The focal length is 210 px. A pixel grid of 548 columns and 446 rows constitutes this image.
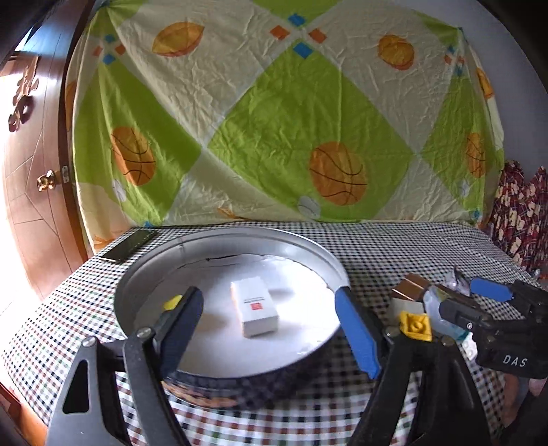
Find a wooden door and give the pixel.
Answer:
(30, 171)

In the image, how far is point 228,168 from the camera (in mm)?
474

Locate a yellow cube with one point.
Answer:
(172, 301)

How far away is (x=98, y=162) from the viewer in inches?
16.72

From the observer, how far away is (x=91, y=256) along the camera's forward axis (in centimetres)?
52.2

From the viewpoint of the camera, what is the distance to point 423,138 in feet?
1.354

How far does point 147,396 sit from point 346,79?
56.6cm

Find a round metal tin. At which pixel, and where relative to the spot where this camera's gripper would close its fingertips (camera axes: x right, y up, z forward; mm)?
[329,260], offset (79, 1, 128)

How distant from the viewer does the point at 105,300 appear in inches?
9.84

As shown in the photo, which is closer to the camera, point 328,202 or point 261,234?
point 261,234

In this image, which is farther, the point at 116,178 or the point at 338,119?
the point at 116,178

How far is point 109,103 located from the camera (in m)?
0.350

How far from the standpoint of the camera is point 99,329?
19.6 cm

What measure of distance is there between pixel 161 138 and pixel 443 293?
635 millimetres

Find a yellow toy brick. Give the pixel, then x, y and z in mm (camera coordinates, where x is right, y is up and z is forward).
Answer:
(415, 325), at (159, -97, 168)

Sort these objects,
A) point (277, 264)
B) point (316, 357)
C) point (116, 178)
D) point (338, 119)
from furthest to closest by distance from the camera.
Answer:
point (116, 178) > point (338, 119) > point (277, 264) > point (316, 357)

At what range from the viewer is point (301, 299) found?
0.876 feet

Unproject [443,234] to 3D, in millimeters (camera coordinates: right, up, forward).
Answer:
(514, 1, 453)

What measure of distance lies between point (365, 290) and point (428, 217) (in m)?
0.442

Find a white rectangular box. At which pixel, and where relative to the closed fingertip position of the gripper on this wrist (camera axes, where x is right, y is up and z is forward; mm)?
(254, 310), offset (-14, -47, 86)

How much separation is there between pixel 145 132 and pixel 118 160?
10.5cm

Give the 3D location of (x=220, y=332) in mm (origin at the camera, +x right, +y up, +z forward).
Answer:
(-55, -112, 218)

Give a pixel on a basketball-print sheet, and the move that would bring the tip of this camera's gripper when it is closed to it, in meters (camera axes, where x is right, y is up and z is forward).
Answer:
(274, 136), offset (0.014, 0.251, 0.298)
